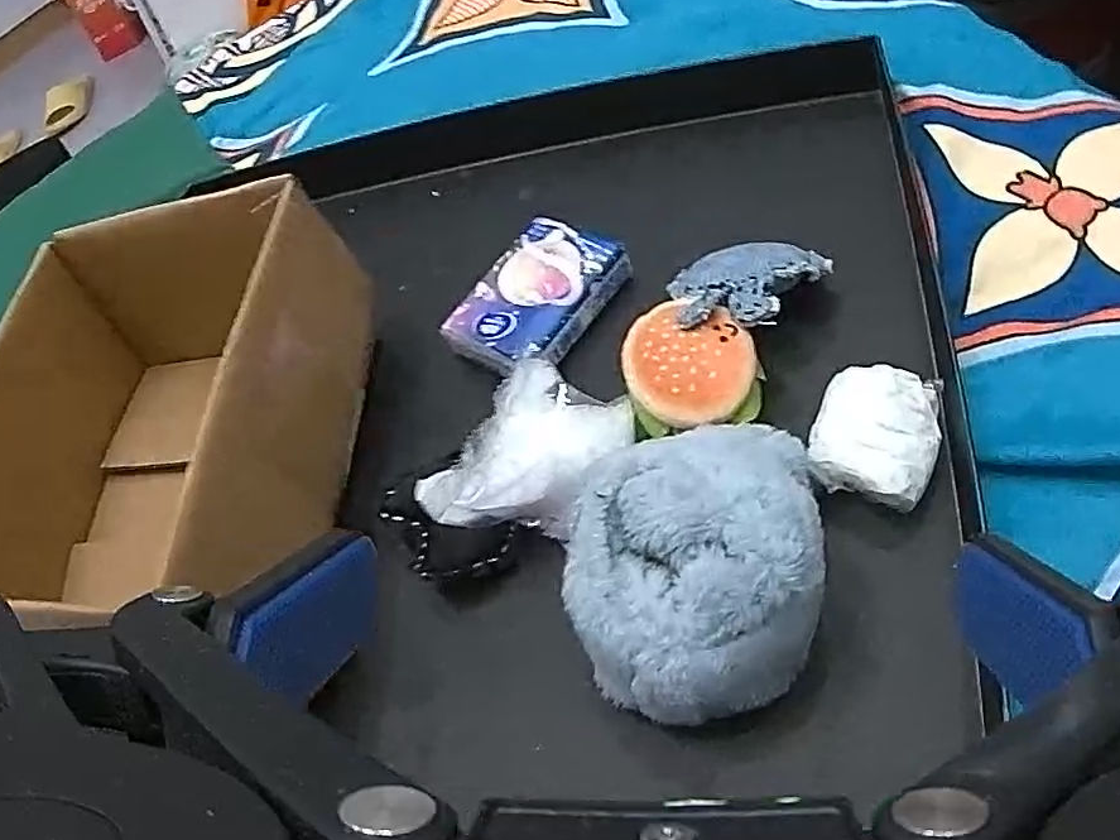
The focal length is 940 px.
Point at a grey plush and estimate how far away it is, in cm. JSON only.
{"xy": [692, 576], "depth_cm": 25.1}
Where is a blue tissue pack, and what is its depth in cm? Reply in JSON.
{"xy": [538, 297], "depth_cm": 38.9}
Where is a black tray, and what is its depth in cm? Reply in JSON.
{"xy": [475, 696], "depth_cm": 30.2}
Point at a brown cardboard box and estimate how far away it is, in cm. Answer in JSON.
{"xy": [159, 417], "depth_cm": 41.1}
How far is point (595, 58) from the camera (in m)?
0.551
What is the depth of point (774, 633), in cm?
24.8
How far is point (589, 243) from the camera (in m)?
0.402
